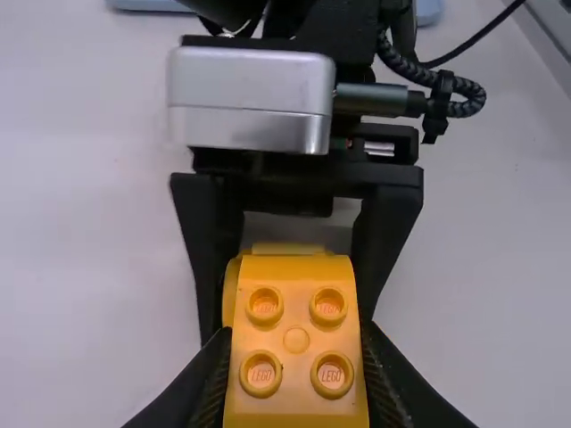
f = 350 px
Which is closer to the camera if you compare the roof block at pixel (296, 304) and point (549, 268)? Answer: The roof block at pixel (296, 304)
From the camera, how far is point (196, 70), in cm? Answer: 8.7 centimetres
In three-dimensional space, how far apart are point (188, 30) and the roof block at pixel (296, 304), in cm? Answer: 36.6 centimetres
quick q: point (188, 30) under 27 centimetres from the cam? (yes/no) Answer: No
